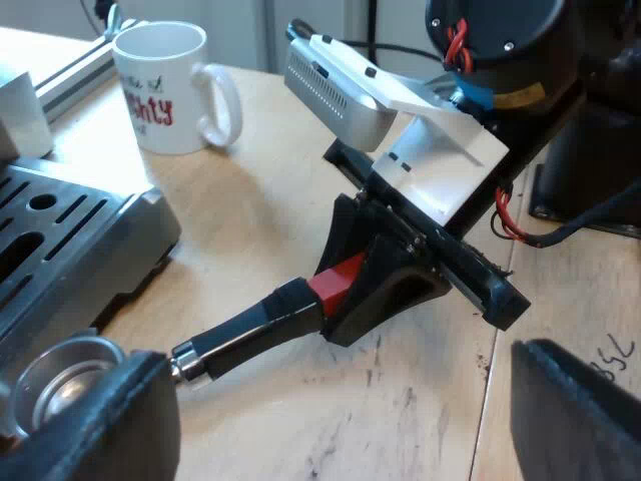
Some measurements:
Between the spot at <66, 302> and the spot at <416, 164>, the one lying at greater depth is the spot at <66, 302>.
From the camera's viewpoint, the closer of the spot at <446, 273> and the spot at <26, 44> is the spot at <446, 273>.
When the spot at <581, 371> and the spot at <325, 259> are compared by distance to the camera, the closer is the spot at <581, 371>.
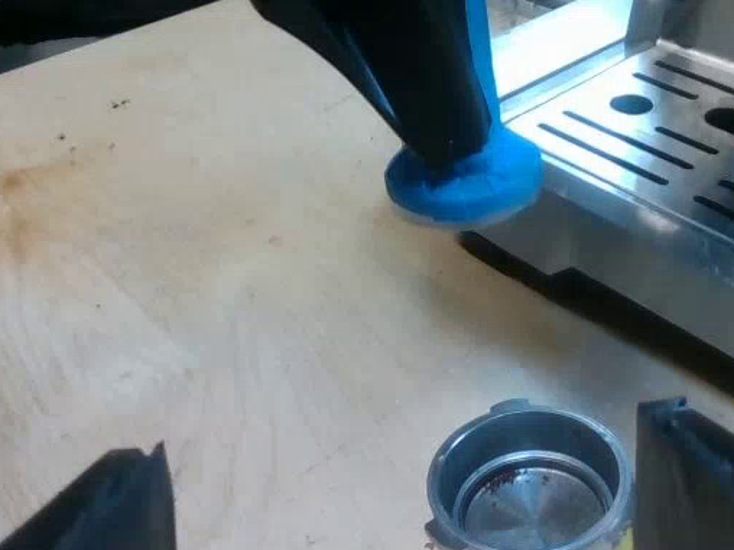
Between the spot at <684, 168> and the spot at <110, 19>, the one lying at greater depth is the spot at <110, 19>.
From the camera's viewpoint, the closer of the spot at <476, 376> and the spot at <152, 299> is the spot at <476, 376>.
When the spot at <572, 117> and the spot at <387, 420> are compared by distance to the camera, the closer is the spot at <387, 420>.
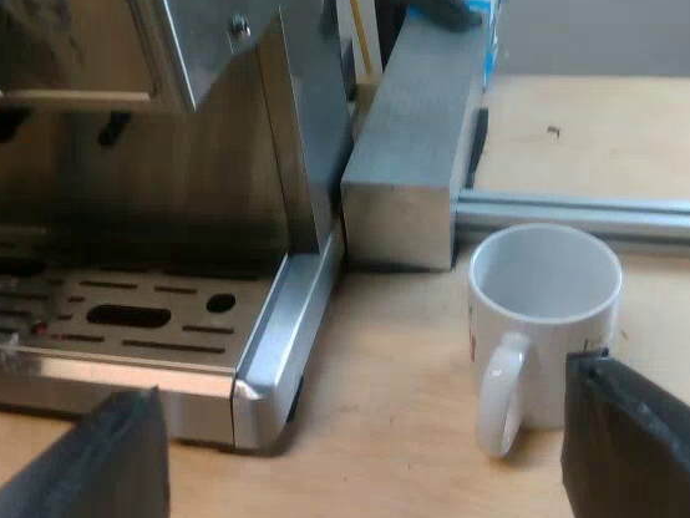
Between the spot at <516, 189> and the spot at <54, 509>, the one lying at greater depth is the spot at <516, 189>.
From the camera's viewpoint, the closer of the spot at <685, 97> and the spot at <340, 179> is the spot at <340, 179>.
When the spot at <67, 483> and the spot at <288, 402> are compared by distance to the camera, the closer is the spot at <67, 483>.
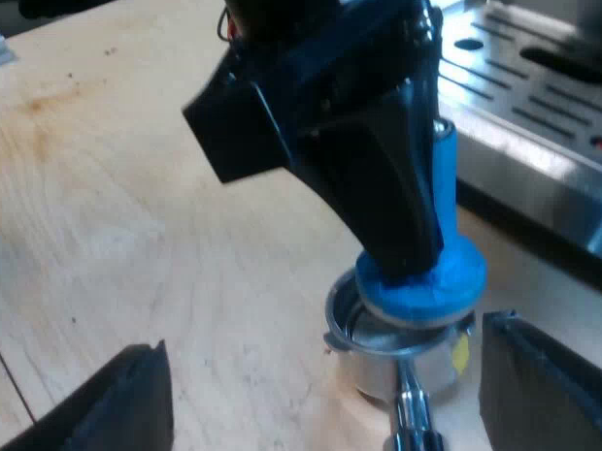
From the camera's viewpoint, the closer of the spot at <56, 336> and the spot at <254, 440> is the spot at <254, 440>.
When the spot at <50, 381> and the spot at <497, 386> are compared by distance to the camera, the closer is the spot at <497, 386>.
